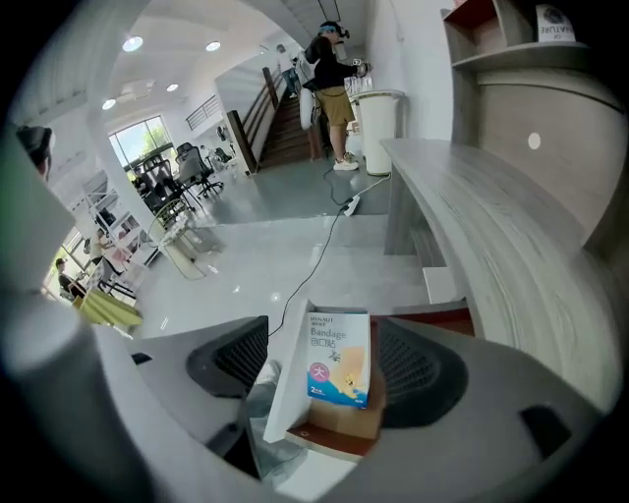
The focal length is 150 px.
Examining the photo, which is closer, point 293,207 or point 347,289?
point 347,289

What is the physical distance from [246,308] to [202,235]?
1.204 m

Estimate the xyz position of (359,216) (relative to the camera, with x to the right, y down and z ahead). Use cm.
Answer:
(26.5, -19.9, 93.2)

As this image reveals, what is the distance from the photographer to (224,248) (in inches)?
62.25

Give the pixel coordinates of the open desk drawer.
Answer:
(434, 319)

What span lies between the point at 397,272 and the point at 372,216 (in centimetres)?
40.4

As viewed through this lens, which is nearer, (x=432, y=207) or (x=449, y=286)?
(x=432, y=207)

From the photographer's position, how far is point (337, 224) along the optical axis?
102.1 centimetres

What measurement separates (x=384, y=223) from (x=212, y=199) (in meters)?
2.897

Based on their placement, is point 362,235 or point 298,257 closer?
point 362,235

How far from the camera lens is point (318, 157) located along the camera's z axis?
8.058 feet

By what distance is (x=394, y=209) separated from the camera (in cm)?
72.9

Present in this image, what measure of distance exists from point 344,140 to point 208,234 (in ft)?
6.290

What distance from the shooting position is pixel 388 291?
0.834 m

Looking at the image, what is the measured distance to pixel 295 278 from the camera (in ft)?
3.485

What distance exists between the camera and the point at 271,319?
867mm

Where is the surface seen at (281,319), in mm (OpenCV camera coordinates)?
(-230, 453, 855)

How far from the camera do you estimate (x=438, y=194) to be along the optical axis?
0.626ft

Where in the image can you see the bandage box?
[340, 359]
